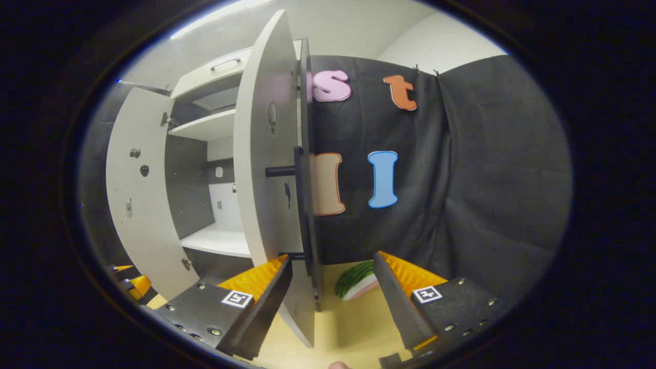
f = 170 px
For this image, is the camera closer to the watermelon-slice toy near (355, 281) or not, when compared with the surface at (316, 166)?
Yes.

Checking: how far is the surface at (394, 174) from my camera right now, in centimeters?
73cm.

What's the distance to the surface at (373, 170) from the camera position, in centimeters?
72cm.

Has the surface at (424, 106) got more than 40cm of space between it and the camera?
Yes.

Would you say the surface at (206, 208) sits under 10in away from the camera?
No.

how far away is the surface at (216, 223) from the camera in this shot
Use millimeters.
648mm.

